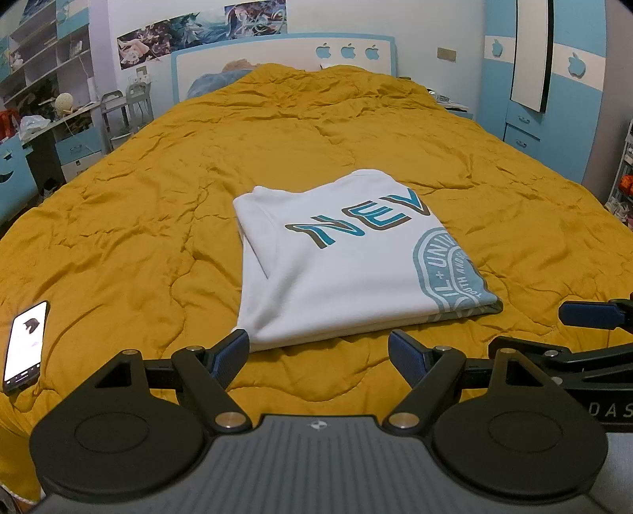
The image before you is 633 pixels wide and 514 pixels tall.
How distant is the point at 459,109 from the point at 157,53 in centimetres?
214.1

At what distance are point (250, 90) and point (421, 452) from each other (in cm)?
159.9

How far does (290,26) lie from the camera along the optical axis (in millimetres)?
1512

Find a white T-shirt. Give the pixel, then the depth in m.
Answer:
(340, 269), 0.269 m

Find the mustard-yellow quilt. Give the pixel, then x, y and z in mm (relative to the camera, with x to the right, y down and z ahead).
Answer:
(150, 206), at (-309, -109, 479)

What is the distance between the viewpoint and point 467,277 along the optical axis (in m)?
0.272

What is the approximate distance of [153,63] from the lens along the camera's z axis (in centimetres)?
148.4

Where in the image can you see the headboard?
[285,59]

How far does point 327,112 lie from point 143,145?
712 millimetres

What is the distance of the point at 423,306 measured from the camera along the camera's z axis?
0.239 m

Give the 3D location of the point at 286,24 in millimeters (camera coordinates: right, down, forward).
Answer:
(-209, -1631, 1498)

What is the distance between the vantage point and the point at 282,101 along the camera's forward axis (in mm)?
1309

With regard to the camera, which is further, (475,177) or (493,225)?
(475,177)

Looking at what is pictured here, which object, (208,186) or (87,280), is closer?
(87,280)

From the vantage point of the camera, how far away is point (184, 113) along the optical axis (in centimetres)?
105.2

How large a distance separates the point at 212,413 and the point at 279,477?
0.085 feet

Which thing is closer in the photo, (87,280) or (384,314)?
(384,314)

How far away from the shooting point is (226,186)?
52.3 centimetres

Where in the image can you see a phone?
[26, 346]

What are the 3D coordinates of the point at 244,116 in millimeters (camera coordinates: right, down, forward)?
(-306, -624, 1104)

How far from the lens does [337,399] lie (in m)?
0.189
